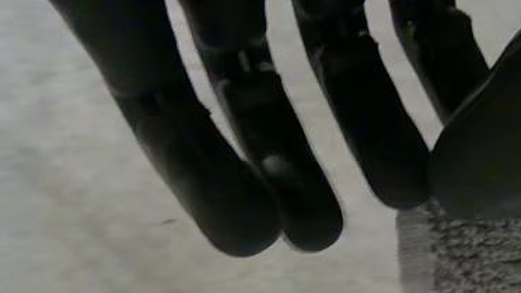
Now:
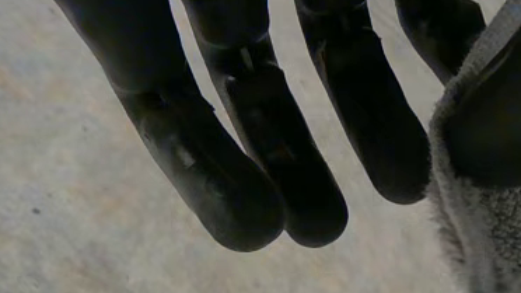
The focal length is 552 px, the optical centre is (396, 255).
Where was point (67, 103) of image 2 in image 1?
out of view
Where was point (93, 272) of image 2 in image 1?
out of view
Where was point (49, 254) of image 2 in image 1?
out of view
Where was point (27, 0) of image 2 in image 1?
out of view
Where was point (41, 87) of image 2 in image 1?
out of view
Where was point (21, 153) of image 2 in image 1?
out of view
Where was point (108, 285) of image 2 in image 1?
out of view
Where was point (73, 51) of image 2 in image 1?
out of view
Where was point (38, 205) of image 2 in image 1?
out of view
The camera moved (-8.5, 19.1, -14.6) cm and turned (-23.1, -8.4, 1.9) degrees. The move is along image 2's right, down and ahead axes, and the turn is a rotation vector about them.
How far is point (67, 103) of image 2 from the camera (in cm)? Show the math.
Same point in image 1: out of view, so can't triangulate
Depth ≈ 62.8 cm
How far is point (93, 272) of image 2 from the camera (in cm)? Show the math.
Same point in image 1: out of view, so can't triangulate
Depth ≈ 64.1 cm
